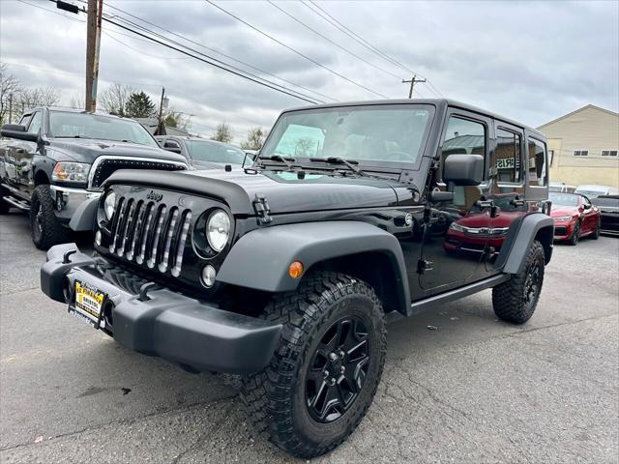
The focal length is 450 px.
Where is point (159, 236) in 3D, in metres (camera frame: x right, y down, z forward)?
(-0.74, 0.02, 2.21)

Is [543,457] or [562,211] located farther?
[562,211]

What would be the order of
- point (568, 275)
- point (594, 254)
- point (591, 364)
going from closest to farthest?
point (591, 364) < point (568, 275) < point (594, 254)

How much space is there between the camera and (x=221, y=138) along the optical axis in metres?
55.9

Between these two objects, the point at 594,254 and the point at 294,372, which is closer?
the point at 294,372

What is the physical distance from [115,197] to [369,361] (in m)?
1.72

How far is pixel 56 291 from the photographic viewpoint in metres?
2.41

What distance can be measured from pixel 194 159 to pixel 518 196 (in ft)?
20.8

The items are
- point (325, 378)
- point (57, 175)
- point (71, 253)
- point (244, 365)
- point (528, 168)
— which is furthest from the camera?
point (57, 175)

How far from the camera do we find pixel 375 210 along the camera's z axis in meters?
2.45

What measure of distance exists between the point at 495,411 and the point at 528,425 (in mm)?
191

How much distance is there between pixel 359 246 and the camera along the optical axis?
2104 millimetres

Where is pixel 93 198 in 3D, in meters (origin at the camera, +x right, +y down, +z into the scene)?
(-1.39, -0.22, 2.88)

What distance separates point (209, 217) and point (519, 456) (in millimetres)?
1943

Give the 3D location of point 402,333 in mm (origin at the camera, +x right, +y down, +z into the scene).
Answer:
(806, 881, 3861)

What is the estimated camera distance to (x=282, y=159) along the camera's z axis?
10.8 feet

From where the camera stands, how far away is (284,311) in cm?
193

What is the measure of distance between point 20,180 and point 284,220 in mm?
5987

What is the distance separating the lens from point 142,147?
5.98m

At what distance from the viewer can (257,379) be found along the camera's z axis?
191cm

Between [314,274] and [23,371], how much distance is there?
202cm

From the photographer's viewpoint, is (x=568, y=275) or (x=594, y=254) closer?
(x=568, y=275)

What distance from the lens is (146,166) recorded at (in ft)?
18.3
